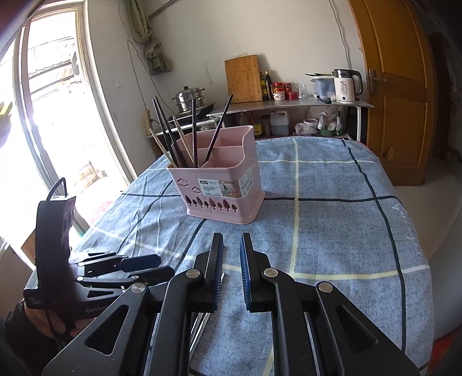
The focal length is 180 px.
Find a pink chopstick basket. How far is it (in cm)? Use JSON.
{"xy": [223, 191], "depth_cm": 27.6}
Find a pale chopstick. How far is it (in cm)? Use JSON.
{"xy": [172, 165], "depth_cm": 31.6}
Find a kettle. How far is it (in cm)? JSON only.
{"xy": [345, 85], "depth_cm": 78.2}
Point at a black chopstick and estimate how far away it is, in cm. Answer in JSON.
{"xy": [215, 135], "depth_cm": 27.3}
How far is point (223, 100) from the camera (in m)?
1.54
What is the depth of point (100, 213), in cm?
191.1
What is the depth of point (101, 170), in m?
3.04
